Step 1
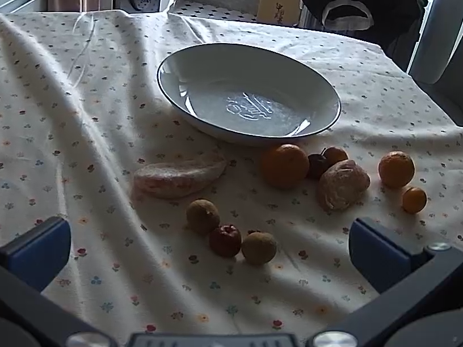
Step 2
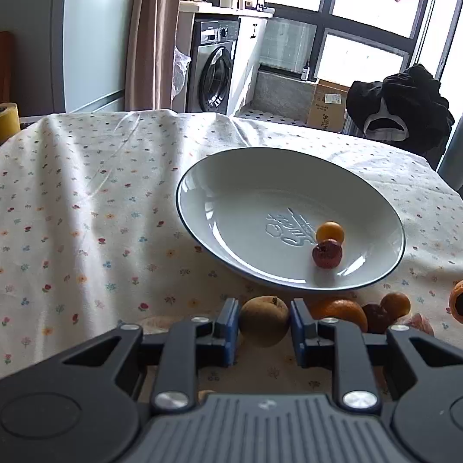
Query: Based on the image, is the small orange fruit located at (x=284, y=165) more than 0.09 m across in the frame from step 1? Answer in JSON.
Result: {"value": false}
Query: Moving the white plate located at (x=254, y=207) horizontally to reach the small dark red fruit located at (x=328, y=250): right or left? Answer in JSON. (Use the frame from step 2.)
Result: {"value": "right"}
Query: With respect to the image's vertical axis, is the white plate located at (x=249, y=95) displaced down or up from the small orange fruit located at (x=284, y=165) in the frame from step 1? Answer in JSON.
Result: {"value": "up"}
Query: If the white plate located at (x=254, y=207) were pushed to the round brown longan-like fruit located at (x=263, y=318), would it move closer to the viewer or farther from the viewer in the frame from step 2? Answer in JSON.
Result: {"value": "closer"}
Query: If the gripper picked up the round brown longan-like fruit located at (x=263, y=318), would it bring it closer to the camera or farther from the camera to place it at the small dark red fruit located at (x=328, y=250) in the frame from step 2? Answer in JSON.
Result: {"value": "farther"}
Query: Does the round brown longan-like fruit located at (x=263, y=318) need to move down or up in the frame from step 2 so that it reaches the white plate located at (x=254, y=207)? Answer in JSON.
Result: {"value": "up"}
